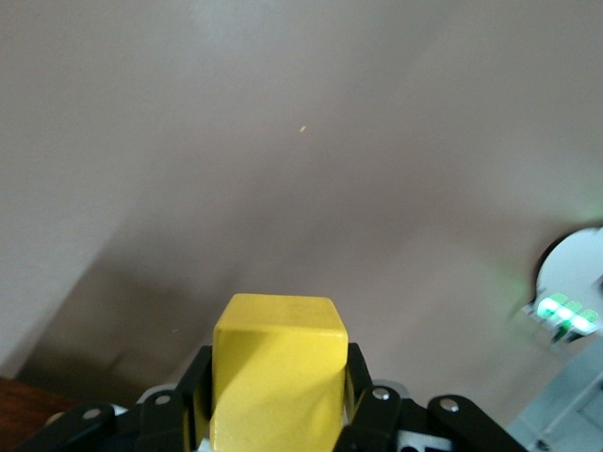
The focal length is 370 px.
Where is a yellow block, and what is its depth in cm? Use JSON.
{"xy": [279, 344], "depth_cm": 13.4}
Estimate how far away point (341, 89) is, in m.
0.427
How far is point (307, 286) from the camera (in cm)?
50.6
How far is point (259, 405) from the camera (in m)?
0.135
